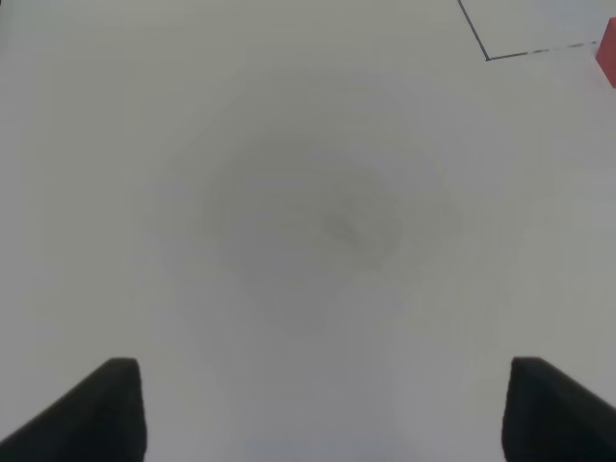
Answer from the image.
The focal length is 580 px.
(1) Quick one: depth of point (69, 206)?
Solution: ~17.9 in.
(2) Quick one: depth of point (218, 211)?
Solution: ~17.4 in.
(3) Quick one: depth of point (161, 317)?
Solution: ~15.5 in.
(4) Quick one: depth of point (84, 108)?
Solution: ~20.4 in.
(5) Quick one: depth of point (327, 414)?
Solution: ~13.7 in.
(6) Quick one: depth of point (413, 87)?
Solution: ~19.9 in.
